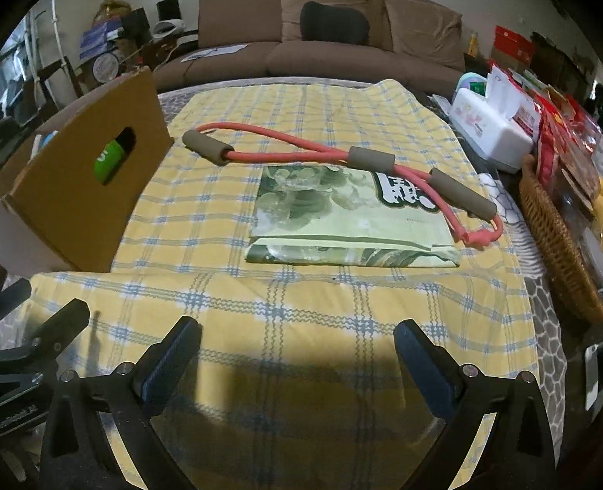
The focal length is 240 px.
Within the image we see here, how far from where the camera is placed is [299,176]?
0.24m

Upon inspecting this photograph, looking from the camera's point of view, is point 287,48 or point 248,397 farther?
point 287,48

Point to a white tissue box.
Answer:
(493, 136)

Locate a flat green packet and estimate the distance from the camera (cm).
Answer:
[346, 221], 21.0 cm

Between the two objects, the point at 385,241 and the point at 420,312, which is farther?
the point at 385,241

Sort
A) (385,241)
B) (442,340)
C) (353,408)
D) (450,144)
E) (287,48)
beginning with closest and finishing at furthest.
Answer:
(353,408) < (442,340) < (385,241) < (450,144) < (287,48)

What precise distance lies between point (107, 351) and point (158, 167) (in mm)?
261

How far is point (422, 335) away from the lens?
88mm

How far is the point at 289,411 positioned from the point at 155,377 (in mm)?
60

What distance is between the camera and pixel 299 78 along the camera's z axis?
49.9 cm

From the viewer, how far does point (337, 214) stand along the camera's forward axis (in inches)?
8.40

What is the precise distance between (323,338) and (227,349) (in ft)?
0.16

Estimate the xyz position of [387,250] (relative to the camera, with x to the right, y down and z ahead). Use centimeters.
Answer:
(7.5, 0.5, 19.8)

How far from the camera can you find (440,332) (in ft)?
0.37

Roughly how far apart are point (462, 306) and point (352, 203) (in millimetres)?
135

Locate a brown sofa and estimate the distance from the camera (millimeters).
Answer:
(330,47), 846 millimeters

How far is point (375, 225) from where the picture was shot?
0.21 meters

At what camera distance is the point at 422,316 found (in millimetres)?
118

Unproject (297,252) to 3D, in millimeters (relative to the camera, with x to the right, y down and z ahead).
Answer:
(-4, 6, 197)

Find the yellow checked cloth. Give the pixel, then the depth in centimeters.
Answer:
(303, 302), 12.0 centimeters

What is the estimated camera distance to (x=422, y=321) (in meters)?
0.12
